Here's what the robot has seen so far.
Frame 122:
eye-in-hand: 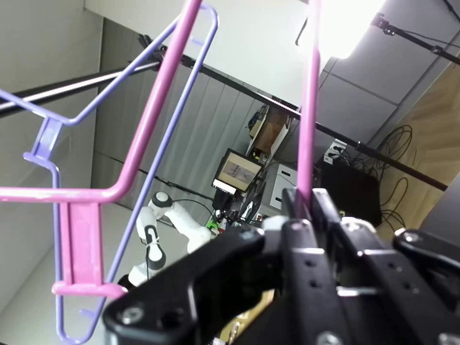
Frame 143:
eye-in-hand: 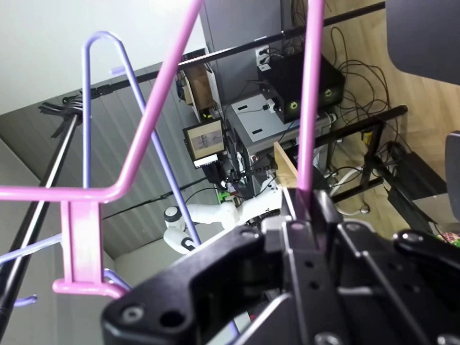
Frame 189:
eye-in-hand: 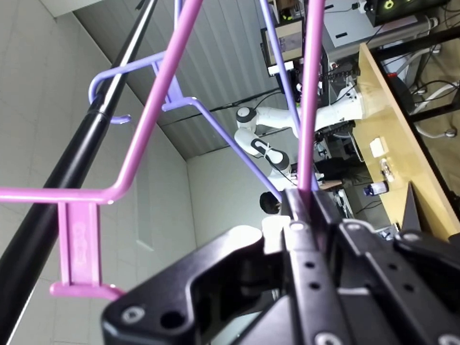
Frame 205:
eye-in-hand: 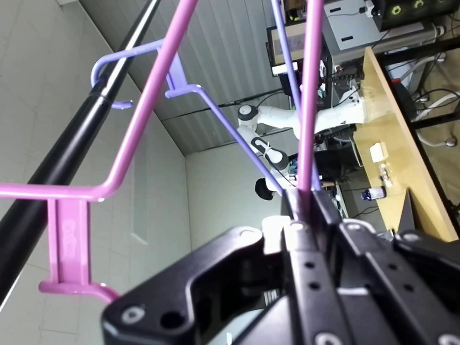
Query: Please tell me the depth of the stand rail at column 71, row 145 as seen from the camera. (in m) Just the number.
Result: 0.25
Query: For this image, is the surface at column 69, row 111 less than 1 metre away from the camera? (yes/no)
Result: No.
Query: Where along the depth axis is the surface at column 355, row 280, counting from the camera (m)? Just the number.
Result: 0.11
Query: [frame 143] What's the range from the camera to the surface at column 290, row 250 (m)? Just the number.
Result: 0.11
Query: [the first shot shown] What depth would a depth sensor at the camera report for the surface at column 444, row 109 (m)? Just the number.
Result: 2.44
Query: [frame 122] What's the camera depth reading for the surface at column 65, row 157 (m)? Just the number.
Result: 4.29
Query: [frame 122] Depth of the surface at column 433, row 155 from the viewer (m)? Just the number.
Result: 2.33
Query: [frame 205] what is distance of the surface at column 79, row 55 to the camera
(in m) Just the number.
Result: 3.14
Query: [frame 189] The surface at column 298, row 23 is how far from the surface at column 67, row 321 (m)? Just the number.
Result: 2.80
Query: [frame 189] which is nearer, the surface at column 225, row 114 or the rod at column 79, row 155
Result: rod at column 79, row 155
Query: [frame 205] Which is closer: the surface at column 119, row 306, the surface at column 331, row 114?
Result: surface at column 119, row 306
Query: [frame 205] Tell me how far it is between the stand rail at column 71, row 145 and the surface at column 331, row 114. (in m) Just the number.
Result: 2.01
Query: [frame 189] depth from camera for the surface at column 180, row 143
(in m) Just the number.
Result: 5.56
